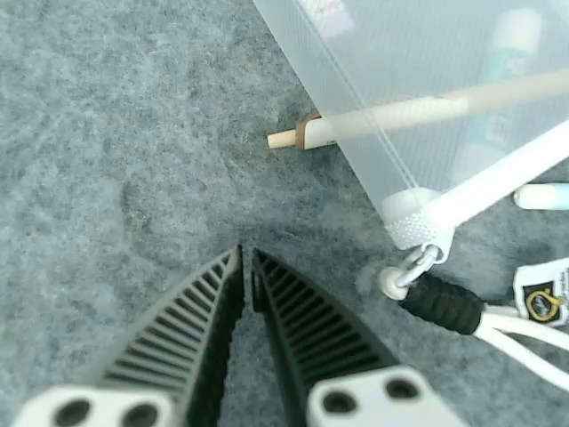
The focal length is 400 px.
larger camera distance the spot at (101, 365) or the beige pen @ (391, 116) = The beige pen @ (391, 116)
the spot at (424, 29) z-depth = 0.167 m
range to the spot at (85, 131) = 0.167 m
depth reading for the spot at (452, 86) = 0.164 m
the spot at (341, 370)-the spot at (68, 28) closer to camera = The spot at (341, 370)
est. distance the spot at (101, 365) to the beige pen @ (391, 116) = 0.130 m
